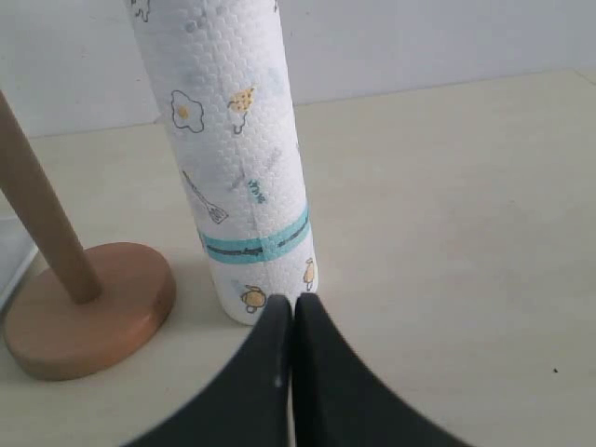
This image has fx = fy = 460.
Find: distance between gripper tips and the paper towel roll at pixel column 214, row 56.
6.4 in
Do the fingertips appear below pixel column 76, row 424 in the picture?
no
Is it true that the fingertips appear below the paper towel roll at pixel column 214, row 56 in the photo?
yes
